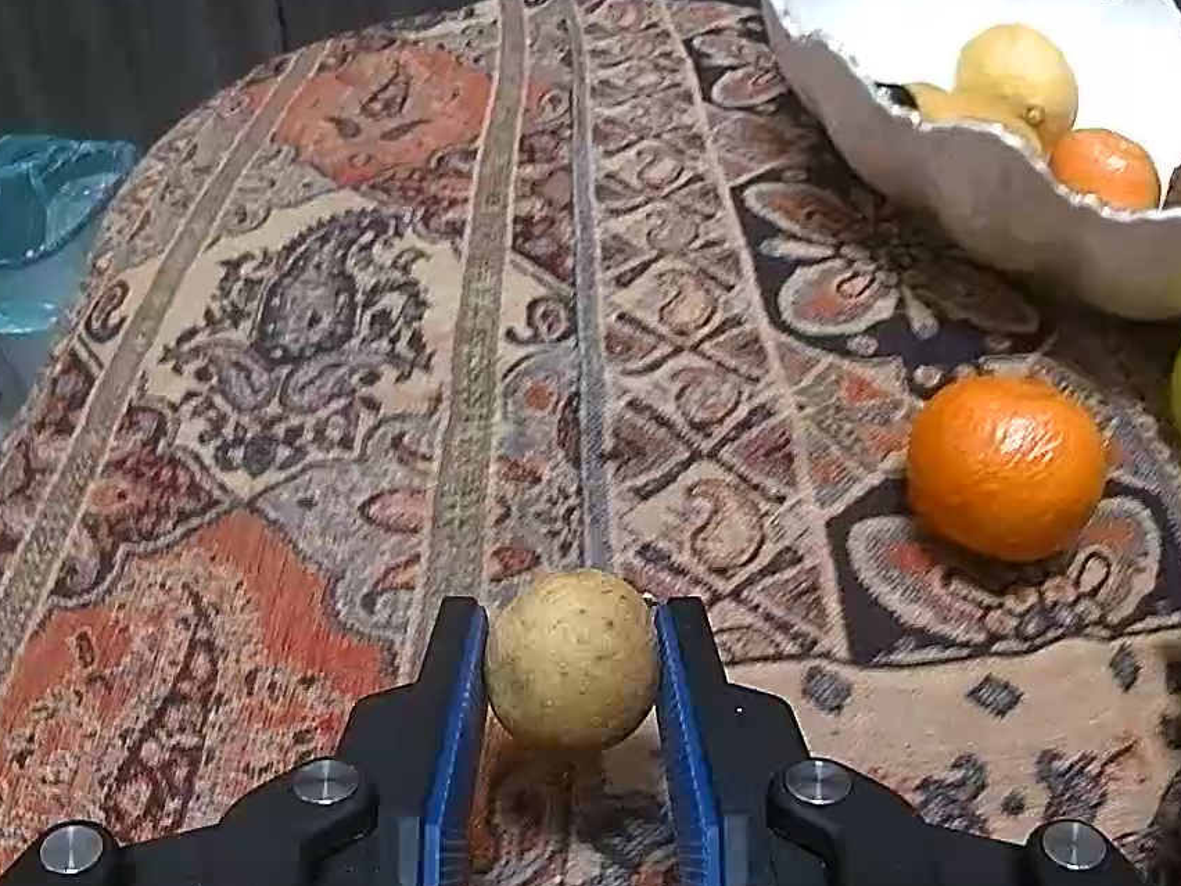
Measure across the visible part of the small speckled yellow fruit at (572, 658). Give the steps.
Physical size ≈ 2.5 cm
Edges: (572, 571), (572, 752)
Size in the image = 752 - 571 = 181 px
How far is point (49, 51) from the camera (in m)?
0.760
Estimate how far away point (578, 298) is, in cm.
24.8
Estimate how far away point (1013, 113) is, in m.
0.277
